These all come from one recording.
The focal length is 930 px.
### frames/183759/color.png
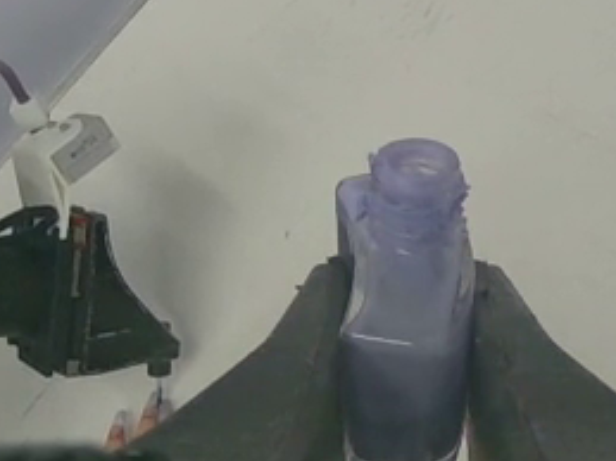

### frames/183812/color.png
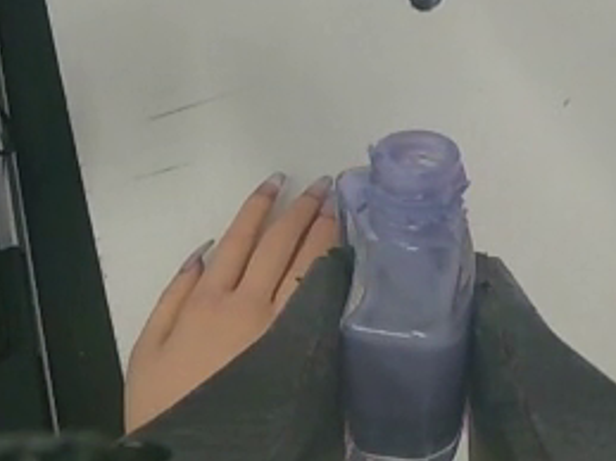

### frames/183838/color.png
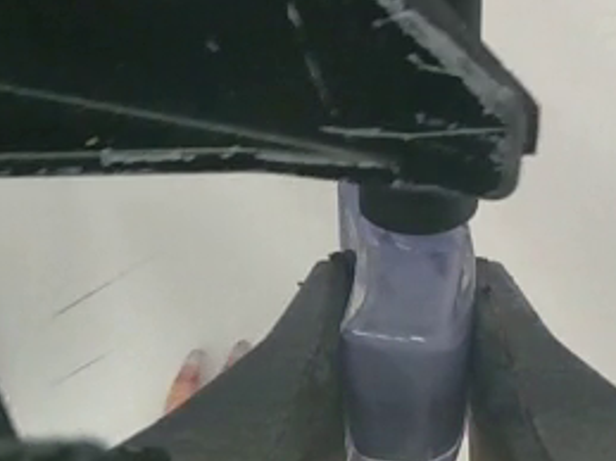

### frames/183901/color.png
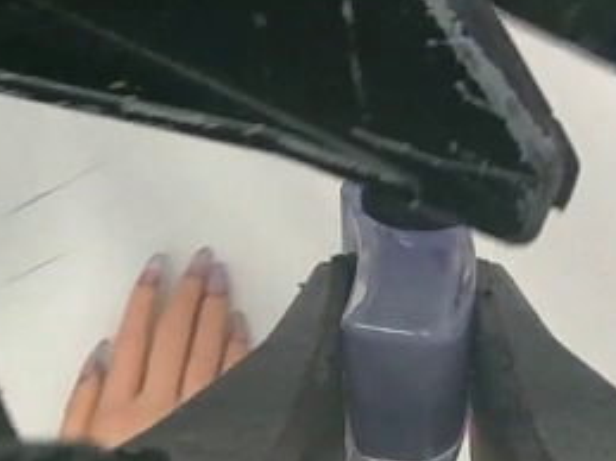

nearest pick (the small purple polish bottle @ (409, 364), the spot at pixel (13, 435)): the small purple polish bottle @ (409, 364)
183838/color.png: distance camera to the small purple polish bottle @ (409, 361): 11.8cm
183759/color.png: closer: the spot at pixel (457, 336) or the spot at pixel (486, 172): the spot at pixel (457, 336)
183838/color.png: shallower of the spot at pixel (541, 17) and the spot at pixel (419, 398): the spot at pixel (419, 398)
